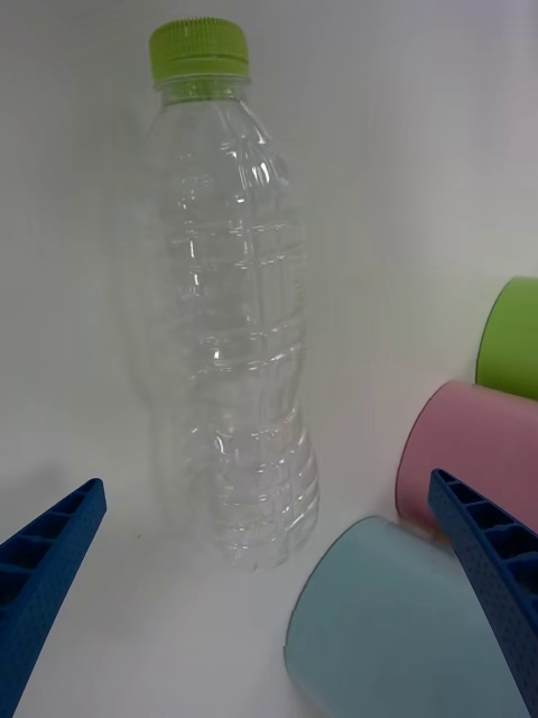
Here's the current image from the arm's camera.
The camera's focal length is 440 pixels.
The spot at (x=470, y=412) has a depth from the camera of 378 mm.
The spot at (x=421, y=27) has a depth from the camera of 260 mm.
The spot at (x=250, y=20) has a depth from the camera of 183 mm.
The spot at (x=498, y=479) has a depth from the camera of 338 mm.
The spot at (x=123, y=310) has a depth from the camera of 177 mm.
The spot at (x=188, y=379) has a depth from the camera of 209 mm.
